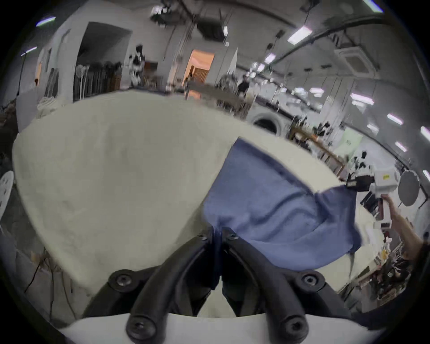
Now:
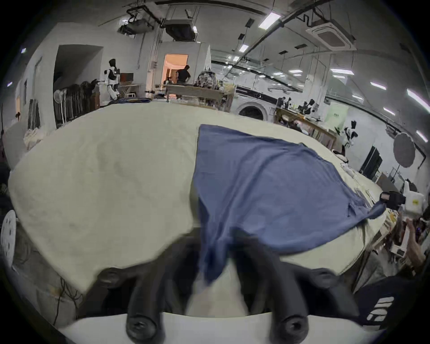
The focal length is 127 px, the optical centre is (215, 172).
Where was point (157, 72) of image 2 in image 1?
[181, 67]
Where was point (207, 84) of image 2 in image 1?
[228, 88]
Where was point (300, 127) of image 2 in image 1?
[311, 148]
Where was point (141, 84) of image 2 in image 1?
[163, 76]
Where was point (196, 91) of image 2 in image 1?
[216, 93]
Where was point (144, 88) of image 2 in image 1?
[165, 80]
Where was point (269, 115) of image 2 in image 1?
[283, 131]
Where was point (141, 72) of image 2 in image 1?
[166, 63]
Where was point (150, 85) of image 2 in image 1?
[172, 79]
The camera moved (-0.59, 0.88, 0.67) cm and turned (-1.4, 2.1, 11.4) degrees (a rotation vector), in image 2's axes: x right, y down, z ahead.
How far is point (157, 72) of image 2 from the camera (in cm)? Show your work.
Same point in image 1: (181, 67)
Lens distortion: too large to triangulate
Estimated depth ≈ 450.2 cm
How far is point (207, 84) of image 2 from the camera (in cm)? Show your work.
Same point in image 1: (228, 88)
Lens distortion: too large to triangulate
Estimated depth ≈ 143.1 cm
